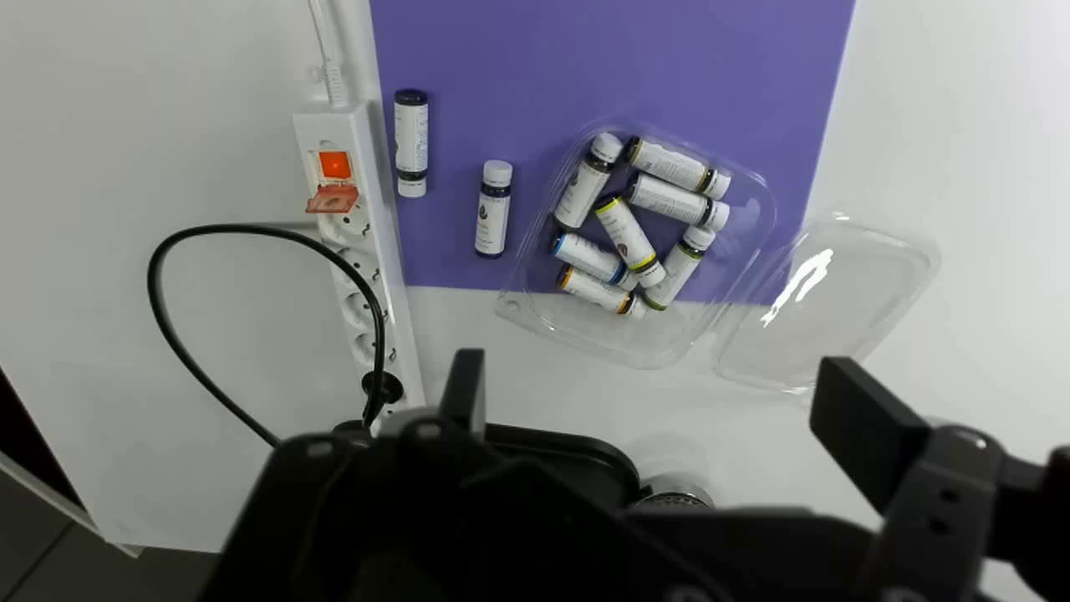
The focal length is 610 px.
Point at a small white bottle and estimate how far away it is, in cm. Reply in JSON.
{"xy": [491, 216], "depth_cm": 48.2}
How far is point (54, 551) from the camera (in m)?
1.155
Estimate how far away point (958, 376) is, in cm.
55.4
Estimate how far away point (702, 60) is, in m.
0.427
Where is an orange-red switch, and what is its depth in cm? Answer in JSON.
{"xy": [336, 168], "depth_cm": 46.2}
